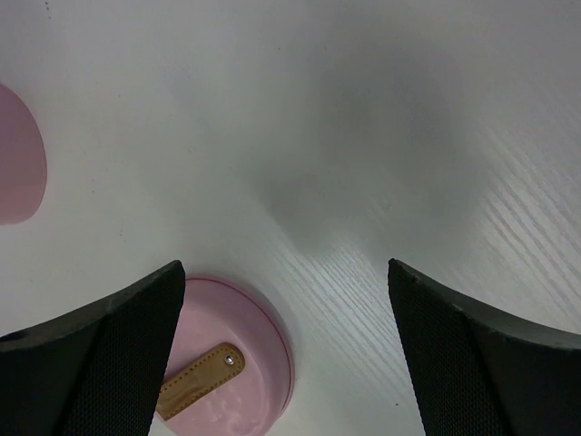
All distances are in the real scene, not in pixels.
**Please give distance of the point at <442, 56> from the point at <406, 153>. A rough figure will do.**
4 cm

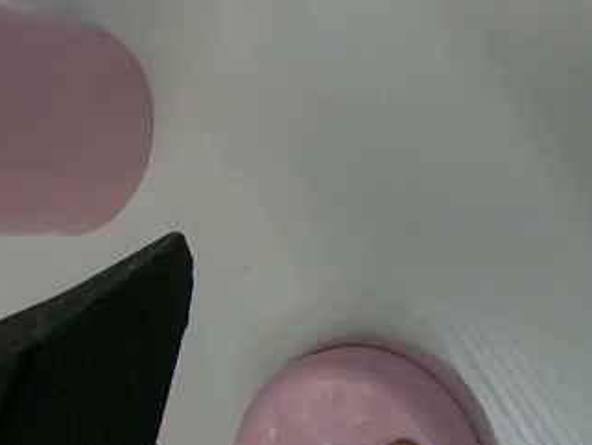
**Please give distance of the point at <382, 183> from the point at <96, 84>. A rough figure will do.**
14 cm

